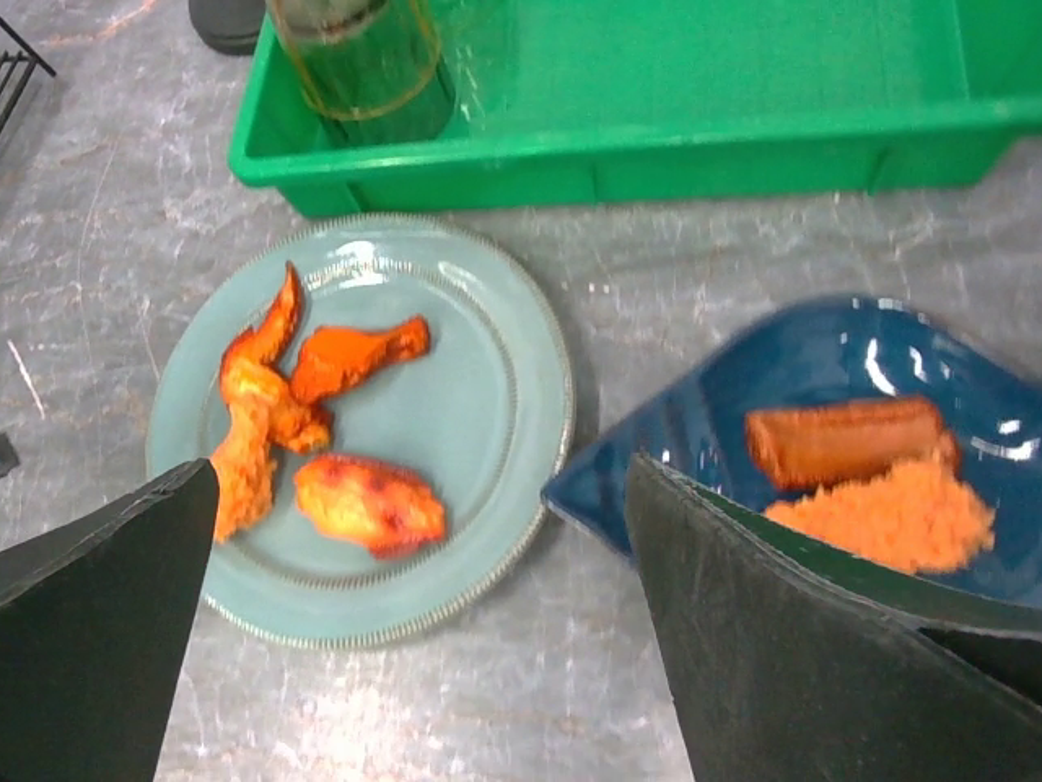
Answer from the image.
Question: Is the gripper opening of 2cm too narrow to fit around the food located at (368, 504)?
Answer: Yep.

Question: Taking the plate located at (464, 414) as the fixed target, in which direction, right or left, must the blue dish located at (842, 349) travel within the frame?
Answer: Left.

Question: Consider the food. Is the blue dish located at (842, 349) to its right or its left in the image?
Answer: Right.

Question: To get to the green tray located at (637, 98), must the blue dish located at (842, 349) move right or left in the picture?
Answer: Left.

